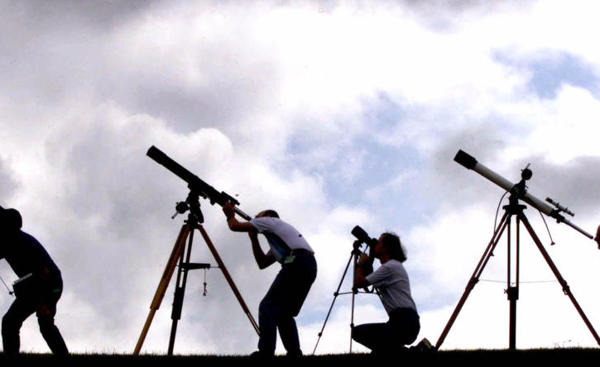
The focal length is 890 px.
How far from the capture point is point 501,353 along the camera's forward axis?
10.3m

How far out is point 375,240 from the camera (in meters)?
13.0

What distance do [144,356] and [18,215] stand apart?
3.32 metres

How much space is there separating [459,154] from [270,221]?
397 centimetres

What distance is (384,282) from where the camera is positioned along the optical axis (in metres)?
11.5

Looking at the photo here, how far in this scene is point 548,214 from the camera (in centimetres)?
1371

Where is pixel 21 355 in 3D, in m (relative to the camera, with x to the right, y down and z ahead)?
(-3.16, 1.95, 10.13)

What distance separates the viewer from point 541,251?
1325 centimetres

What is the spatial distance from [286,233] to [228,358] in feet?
6.63

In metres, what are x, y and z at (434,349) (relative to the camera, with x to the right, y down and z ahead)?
(1.82, 2.25, 12.05)

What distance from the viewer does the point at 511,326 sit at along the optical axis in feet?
43.1

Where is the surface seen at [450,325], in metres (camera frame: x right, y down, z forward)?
(2.15, 2.03, 12.72)

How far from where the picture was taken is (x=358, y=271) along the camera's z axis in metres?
12.2

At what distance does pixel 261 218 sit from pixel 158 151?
7.97ft

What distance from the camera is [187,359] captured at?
394 inches

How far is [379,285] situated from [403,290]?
0.32 metres

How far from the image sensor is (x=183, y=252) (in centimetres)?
1319

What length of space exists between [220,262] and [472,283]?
3.70 metres
